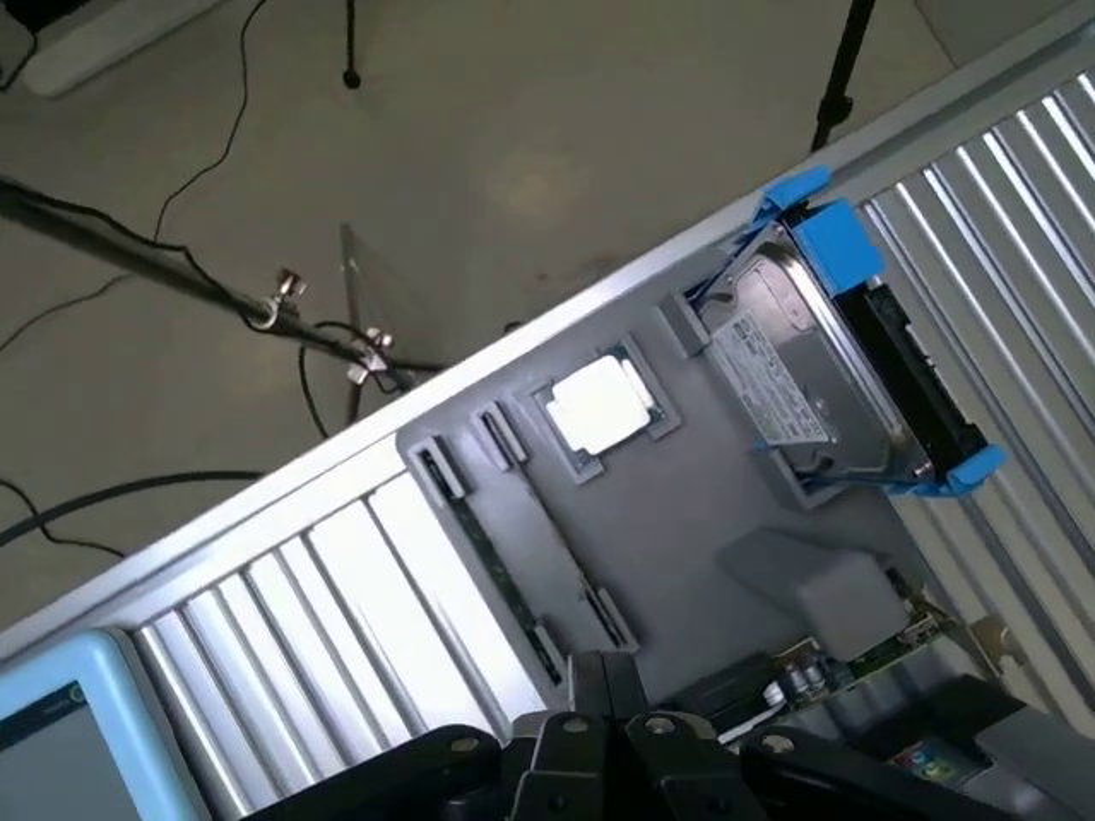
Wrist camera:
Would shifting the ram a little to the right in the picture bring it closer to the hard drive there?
yes
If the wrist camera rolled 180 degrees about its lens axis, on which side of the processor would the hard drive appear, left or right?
left
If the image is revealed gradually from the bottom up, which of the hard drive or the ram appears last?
the hard drive
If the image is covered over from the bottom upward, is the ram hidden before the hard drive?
yes
